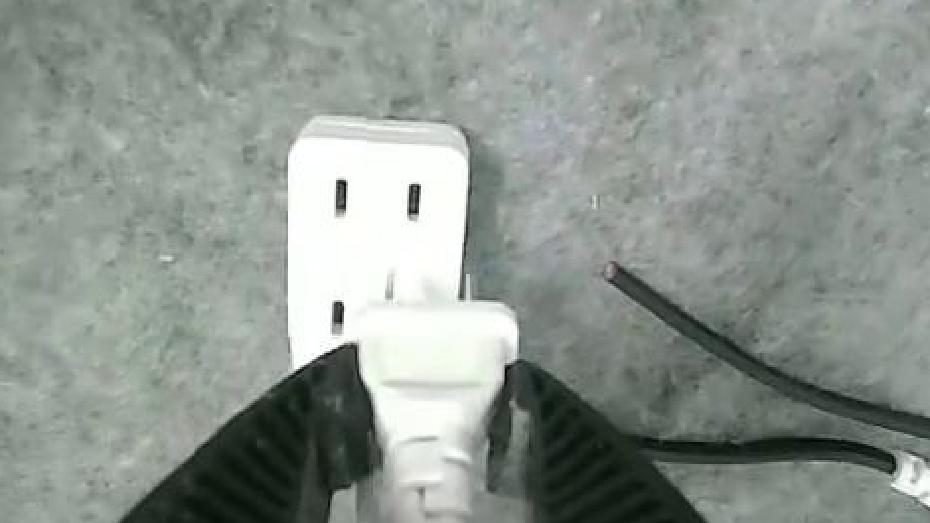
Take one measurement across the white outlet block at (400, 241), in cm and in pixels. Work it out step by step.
Actual span ≈ 2.9 cm
Edge pixels: (289, 241), (465, 241)
Span in pixels = 465 − 289 = 176 px
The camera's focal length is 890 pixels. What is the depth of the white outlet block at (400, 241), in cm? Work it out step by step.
Depth = focal length × actual span ÷ span in pixels = 890 × 2.9 ÷ 176 = 14.7 cm
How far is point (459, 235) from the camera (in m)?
0.147
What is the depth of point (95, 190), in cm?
16.5
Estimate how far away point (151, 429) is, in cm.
18.7
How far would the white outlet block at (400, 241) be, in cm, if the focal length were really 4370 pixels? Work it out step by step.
Depth = focal length × actual span ÷ span in pixels = 4370 × 2.9 ÷ 176 = 72.0 cm
